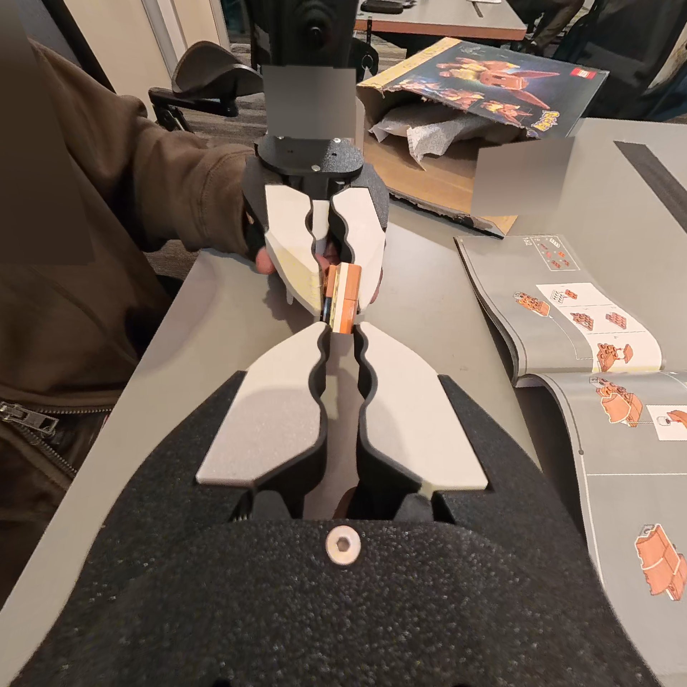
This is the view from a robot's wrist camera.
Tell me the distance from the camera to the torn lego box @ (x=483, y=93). Depth: 0.370 m.
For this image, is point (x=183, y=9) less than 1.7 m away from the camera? No.
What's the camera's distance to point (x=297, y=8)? Approximately 0.141 m.
